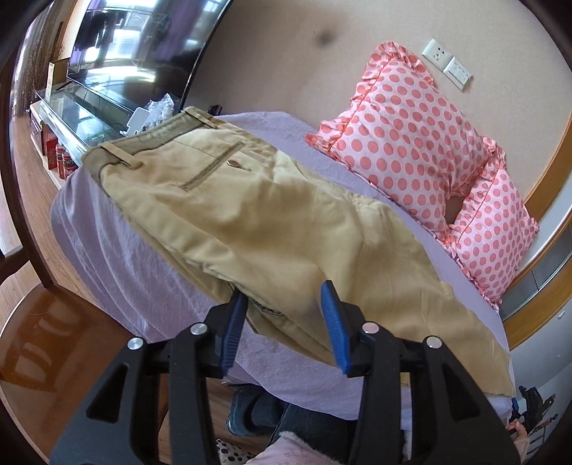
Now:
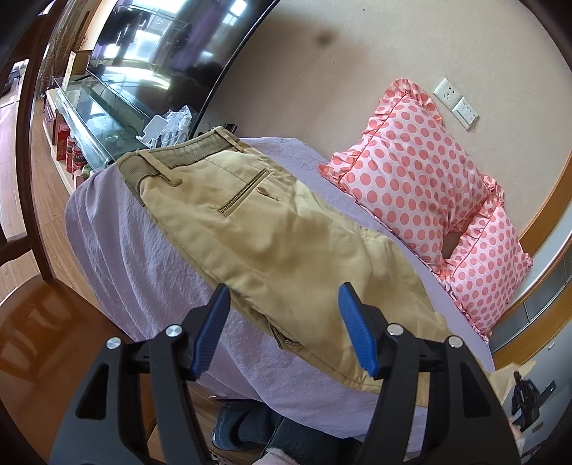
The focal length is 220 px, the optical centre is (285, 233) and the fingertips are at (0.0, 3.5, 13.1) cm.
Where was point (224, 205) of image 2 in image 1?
[188, 181]
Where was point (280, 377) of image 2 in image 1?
[271, 363]
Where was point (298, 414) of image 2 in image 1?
[299, 400]
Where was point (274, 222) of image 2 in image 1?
[243, 191]
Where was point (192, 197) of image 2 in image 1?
[153, 177]
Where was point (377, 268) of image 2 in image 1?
[370, 237]
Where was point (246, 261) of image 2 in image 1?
[208, 232]
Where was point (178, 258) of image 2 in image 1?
[147, 244]
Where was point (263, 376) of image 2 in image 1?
[254, 362]
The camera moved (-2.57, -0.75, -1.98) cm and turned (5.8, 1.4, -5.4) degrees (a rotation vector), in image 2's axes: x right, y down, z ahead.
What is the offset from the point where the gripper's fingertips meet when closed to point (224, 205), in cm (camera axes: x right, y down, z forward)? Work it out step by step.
In image 1: (188, 181)
Lens distortion: too large to triangulate
Depth by eye ≈ 18.0 cm
Right of the camera ≈ -5.2 cm
Down from the camera ≈ -2.4 cm
Offset = (right, down, depth) − fingertips = (-5.2, -2.4, 18.0) − (0.0, 3.5, 13.1) = (-5.2, -5.9, 4.9) cm
Is that point where the fingertips would close? no
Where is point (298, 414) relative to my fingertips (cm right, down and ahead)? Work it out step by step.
In image 1: (299, 400)
Lens distortion: too large to triangulate
Depth by eye ≈ 23.0 cm
Right of the camera ≈ 1.8 cm
Down from the camera ≈ 25.4 cm
Offset = (right, down, depth) − fingertips = (1.8, 25.4, 23.0) − (0.0, 3.5, 13.1) = (1.8, 21.9, 9.9) cm
Is that point where the fingertips would close? no
